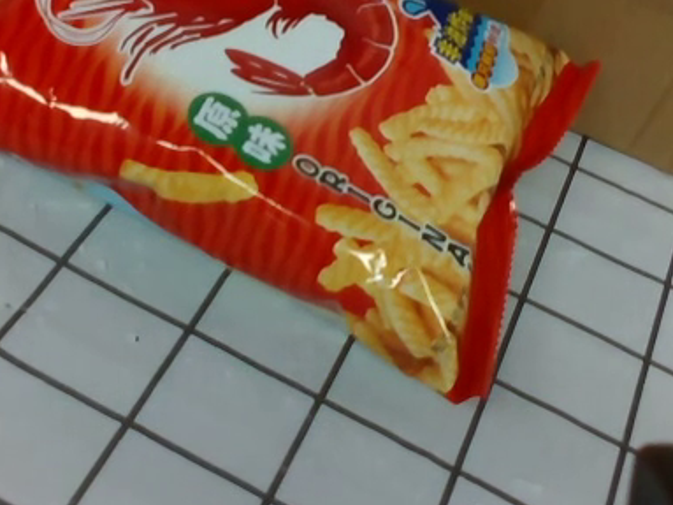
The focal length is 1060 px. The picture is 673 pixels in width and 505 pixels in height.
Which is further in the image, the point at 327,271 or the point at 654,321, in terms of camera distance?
the point at 654,321

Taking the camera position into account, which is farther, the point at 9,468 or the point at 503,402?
the point at 503,402

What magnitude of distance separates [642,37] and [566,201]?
2.70 inches

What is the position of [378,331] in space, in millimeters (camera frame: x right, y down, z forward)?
(13, 25, 340)

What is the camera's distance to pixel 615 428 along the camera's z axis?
14.56 inches

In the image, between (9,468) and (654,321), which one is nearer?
(9,468)

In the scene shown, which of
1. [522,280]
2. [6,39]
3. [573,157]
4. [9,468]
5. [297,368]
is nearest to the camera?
[9,468]

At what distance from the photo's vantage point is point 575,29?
16.42 inches

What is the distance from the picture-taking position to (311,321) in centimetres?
36.3

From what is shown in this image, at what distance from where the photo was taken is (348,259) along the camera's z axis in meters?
0.331

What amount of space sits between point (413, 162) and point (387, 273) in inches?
1.62

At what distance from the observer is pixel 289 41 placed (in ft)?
1.152

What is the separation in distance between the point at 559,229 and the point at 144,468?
0.194 meters

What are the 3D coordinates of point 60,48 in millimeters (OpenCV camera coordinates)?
(-86, -64, 329)

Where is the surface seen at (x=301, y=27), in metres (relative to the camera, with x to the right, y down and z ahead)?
(-0.012, -0.075, 0.354)

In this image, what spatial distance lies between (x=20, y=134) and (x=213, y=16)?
7.3 centimetres

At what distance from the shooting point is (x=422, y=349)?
1.106ft

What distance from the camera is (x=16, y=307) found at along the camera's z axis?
13.17 inches

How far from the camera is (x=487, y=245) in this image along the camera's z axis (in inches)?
14.10

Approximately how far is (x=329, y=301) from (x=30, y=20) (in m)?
0.129

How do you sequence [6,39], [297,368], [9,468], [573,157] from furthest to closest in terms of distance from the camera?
[573,157], [297,368], [6,39], [9,468]

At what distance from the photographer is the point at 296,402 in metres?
0.343

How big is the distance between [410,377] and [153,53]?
136 millimetres
